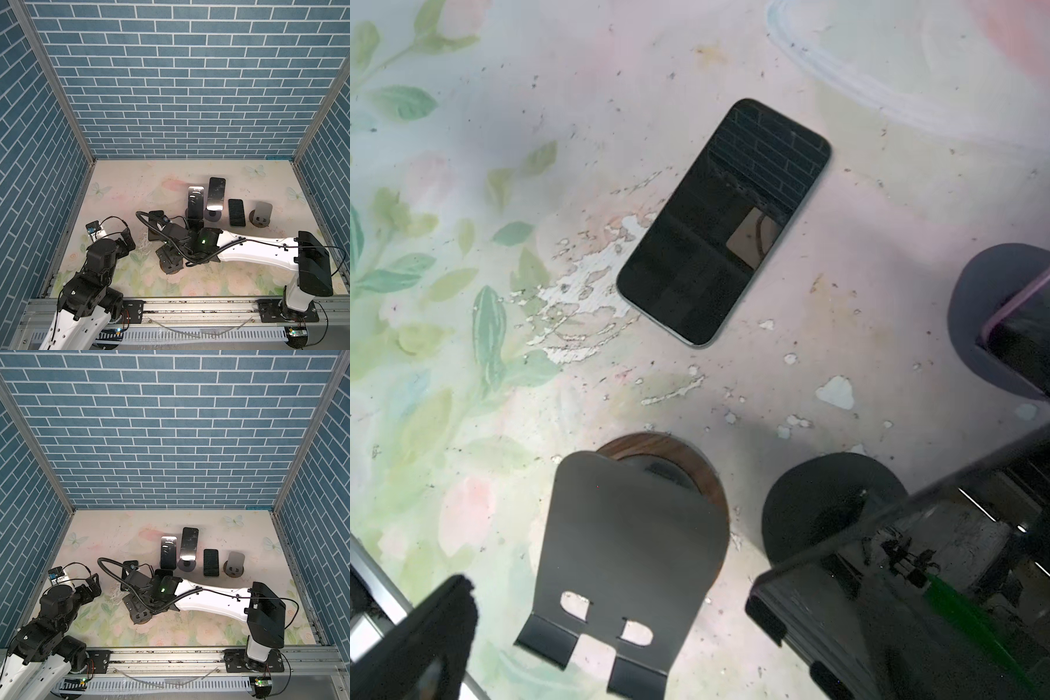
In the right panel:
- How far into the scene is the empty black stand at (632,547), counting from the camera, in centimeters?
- Roughly 14.8 centimeters from the viewpoint.
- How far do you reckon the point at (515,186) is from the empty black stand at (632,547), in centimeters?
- About 23.5 centimeters apart.
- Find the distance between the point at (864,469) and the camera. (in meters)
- Close to 0.228 meters.
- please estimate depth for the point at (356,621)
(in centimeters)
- Maybe 19.9 centimeters.
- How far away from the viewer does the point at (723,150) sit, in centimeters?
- Estimated at 26.1 centimeters.
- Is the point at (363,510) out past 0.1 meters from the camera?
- yep
